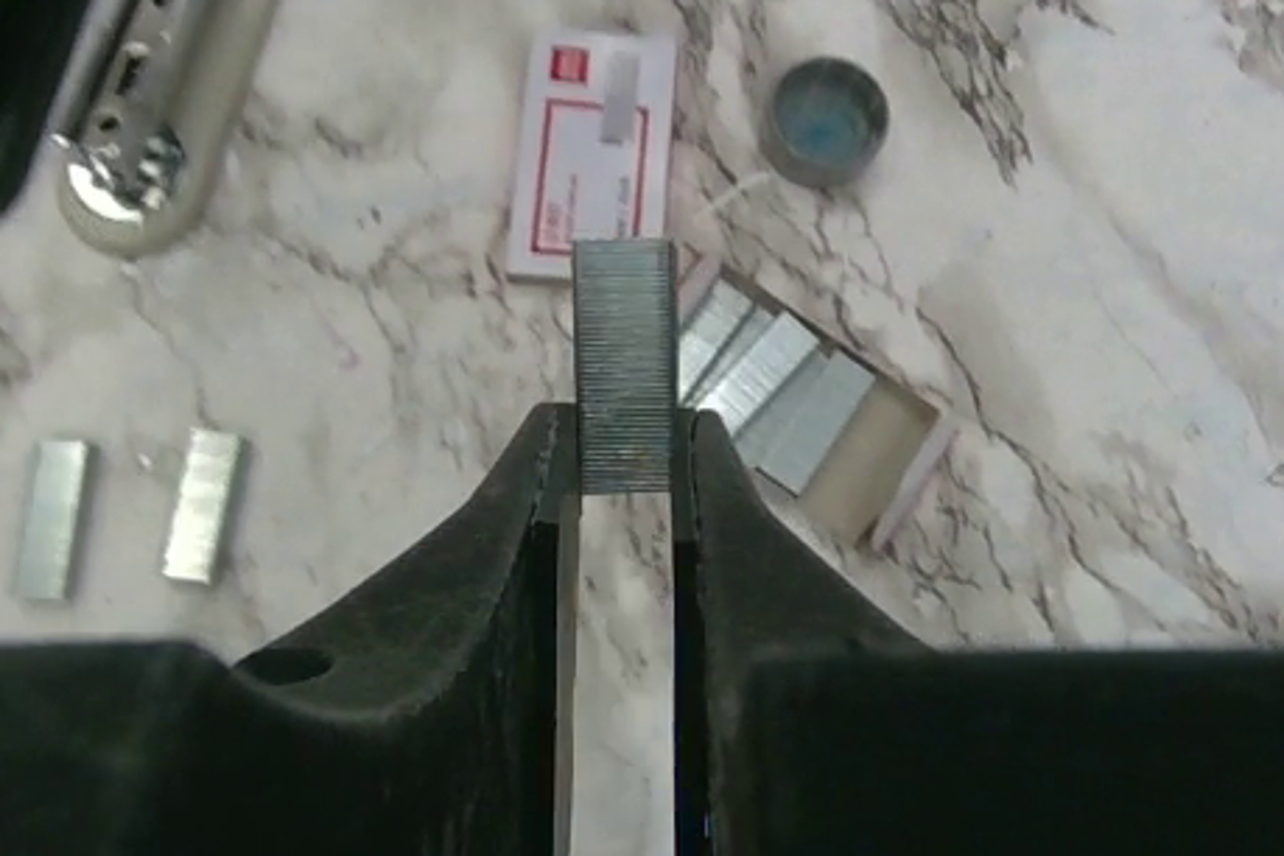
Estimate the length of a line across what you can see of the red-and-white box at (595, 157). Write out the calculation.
Physical size ≈ 3.8 cm
Edges: (518, 151), (665, 163)
Apparent size = √((665 - 518)² + (163 - 151)²) = 147 px
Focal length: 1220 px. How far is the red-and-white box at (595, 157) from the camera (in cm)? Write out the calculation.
Depth = focal length × physical size / apparent size = 1220 × 3.8 / 147 = 31.5 cm
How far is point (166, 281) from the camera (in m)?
0.306
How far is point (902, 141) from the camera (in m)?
0.333
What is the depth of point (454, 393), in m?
0.304
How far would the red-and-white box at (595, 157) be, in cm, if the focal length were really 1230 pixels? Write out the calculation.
Depth = focal length × physical size / apparent size = 1230 × 3.8 / 147 = 31.8 cm
